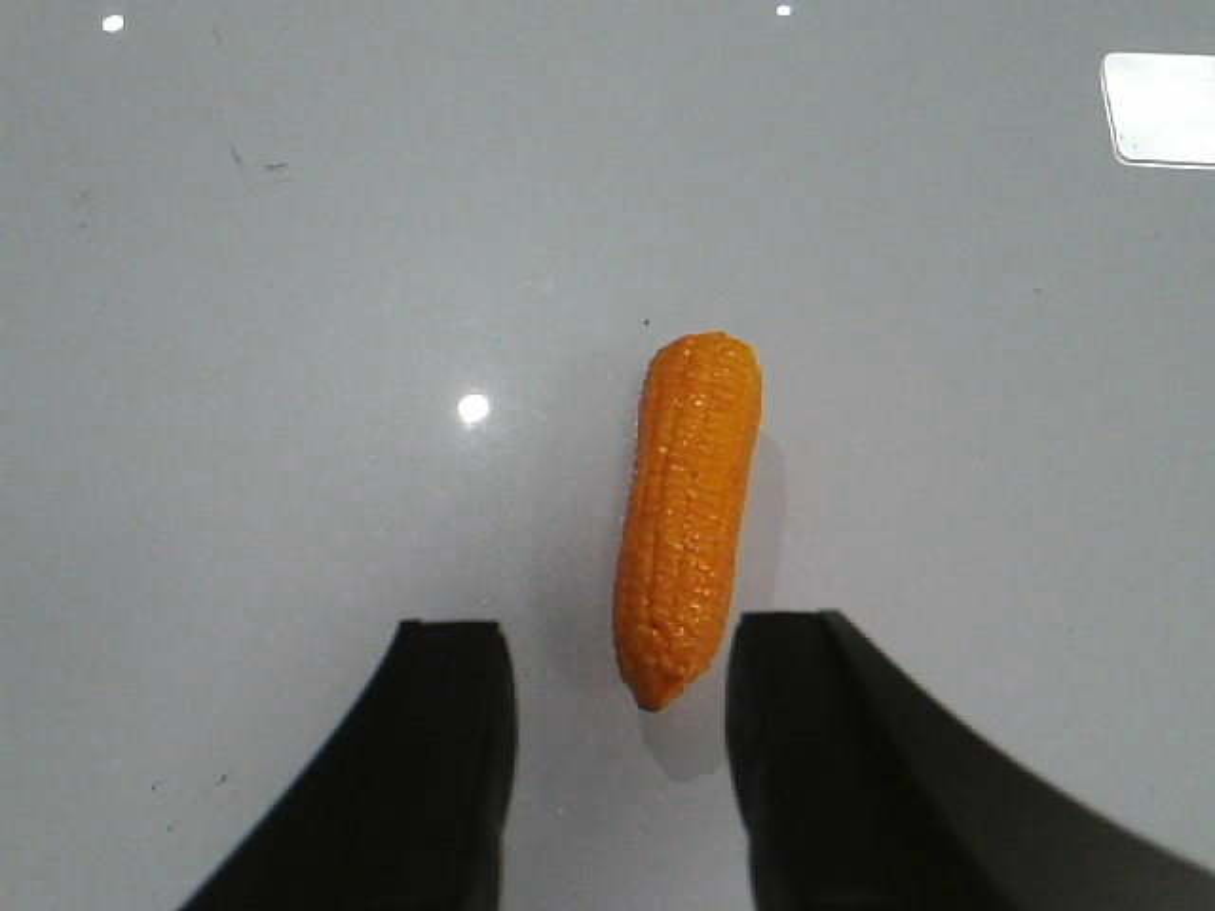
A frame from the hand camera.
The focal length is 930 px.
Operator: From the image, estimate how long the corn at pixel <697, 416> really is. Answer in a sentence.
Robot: I'd put the corn at pixel <697, 416> at 13.5 centimeters.
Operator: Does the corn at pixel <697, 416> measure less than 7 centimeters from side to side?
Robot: Yes
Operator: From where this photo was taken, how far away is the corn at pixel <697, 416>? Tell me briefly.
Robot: Close to 32.2 centimeters.
